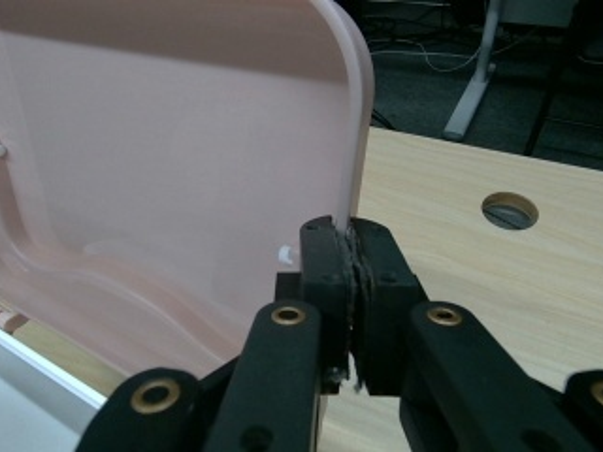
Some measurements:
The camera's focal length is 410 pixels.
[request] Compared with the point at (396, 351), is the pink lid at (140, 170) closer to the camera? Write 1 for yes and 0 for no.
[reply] 0
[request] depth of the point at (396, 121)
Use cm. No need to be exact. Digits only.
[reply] 152
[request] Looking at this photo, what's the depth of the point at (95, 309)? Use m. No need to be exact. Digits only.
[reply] 0.20
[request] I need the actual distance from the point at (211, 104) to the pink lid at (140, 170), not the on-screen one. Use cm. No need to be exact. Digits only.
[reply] 5
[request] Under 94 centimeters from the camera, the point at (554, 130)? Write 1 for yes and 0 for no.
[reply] 0
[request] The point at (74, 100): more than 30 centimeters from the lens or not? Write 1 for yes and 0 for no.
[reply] 0
